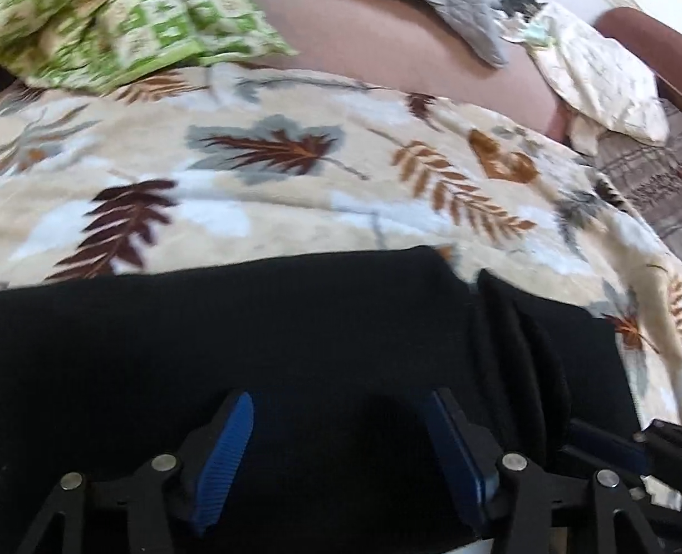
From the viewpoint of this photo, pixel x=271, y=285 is 15 centimeters away.
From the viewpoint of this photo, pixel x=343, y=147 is 31 centimeters away.
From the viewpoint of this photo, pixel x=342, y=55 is 47 centimeters away.
